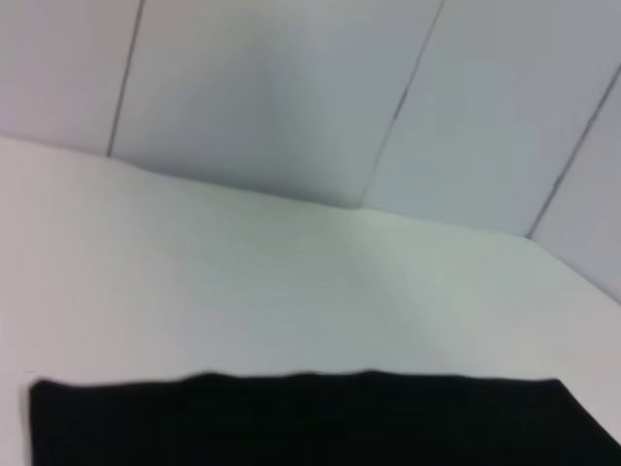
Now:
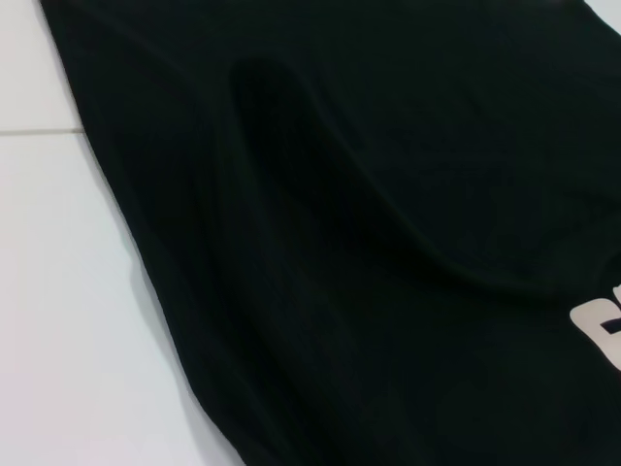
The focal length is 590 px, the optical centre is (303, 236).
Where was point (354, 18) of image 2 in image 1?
[336, 423]
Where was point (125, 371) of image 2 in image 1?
out of view
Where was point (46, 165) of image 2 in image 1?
out of view
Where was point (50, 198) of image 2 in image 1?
out of view
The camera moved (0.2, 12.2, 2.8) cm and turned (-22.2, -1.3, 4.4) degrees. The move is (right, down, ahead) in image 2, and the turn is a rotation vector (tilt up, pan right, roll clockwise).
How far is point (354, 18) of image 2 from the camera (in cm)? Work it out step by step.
Match in image 1: (336, 423)
Lens distortion: small
With the camera's turn undone = (336, 423) rotated by (22.2, 1.3, -4.4) degrees = (353, 185)
Parallax in y = 185 − 18 = 167 px
Pixels from centre = 185 − 236 = -51 px
Depth = (focal length × move down − pixels from centre × move ahead) ÷ parallax = (590 × 12.2 − (-51) × 2.8) ÷ 167 = (7198 − (-142.8)) ÷ 167 = 7340.8 ÷ 167 = 44.0 cm
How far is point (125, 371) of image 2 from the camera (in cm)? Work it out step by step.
Match in image 1: out of view, so can't triangulate
Estimated depth ≈ 21.1 cm
